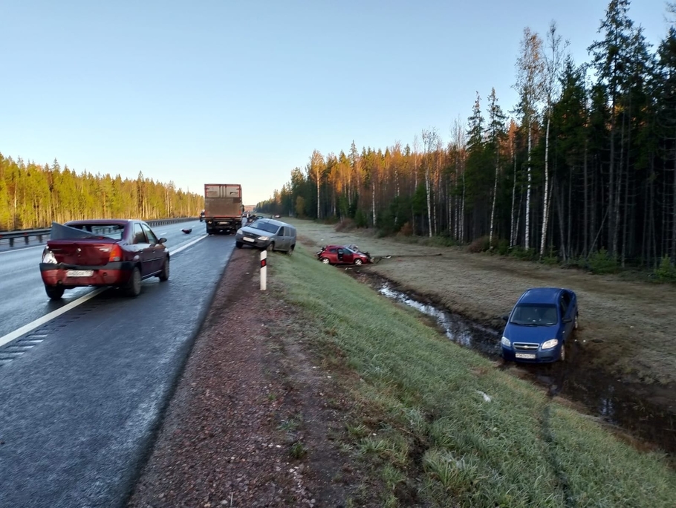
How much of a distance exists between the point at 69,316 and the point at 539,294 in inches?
512

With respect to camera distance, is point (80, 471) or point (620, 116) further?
point (620, 116)

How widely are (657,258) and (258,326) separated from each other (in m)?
28.4

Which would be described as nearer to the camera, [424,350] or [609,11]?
[424,350]

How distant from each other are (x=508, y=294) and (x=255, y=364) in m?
18.7

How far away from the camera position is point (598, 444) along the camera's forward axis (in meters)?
6.22

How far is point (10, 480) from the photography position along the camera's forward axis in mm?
3090

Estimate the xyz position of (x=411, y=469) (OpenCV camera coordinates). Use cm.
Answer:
(63, 184, 368)

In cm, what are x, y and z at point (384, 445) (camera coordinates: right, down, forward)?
(41, 170, 382)

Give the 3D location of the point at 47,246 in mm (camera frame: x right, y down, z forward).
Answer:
(-5936, -144, 8789)

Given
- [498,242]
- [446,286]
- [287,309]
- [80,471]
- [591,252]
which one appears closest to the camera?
[80,471]

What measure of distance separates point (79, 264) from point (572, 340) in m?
14.3

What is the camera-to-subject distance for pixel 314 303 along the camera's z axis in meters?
9.71

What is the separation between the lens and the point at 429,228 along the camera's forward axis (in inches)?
2277

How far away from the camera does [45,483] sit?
3062 mm

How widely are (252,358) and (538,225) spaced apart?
38467 mm

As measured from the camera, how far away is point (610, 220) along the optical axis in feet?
94.4

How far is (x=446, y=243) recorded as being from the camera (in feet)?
161

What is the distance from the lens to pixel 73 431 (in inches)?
149

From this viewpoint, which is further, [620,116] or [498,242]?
[498,242]

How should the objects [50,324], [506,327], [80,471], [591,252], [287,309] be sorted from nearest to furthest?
[80,471] → [50,324] → [287,309] → [506,327] → [591,252]

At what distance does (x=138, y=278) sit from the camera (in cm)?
961

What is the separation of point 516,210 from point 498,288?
1973 cm
